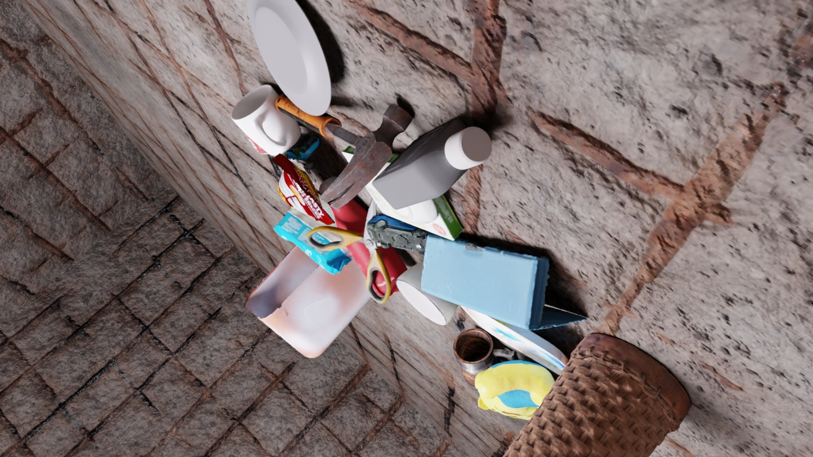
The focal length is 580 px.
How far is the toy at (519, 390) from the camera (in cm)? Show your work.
Edges: (474, 382), (554, 382)
Real size ~ 13.7 cm
Size in pixels = 554 - 474 = 80 px
Distance = focal length * real size / size in pixels = 580 * 13.7 / 80 = 99.3 cm
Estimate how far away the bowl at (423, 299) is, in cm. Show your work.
Edges: (404, 271), (448, 322)
Real size ~ 11.6 cm
Size in pixels = sqrt((448 - 404)**2 + (322 - 271)**2) = 67 px
Distance = focal length * real size / size in pixels = 580 * 11.6 / 67 = 100.4 cm
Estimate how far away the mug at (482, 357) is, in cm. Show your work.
Edges: (468, 382), (513, 350)
Real size ~ 10.5 cm
Size in pixels = sqrt((513 - 468)**2 + (382 - 350)**2) = 55 px
Distance = focal length * real size / size in pixels = 580 * 10.5 / 55 = 110.7 cm
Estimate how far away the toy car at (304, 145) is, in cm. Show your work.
Edges: (316, 133), (291, 159)
Real size ~ 6.0 cm
Size in pixels = sqrt((316 - 291)**2 + (159 - 133)**2) = 36 px
Distance = focal length * real size / size in pixels = 580 * 6.0 / 36 = 96.7 cm
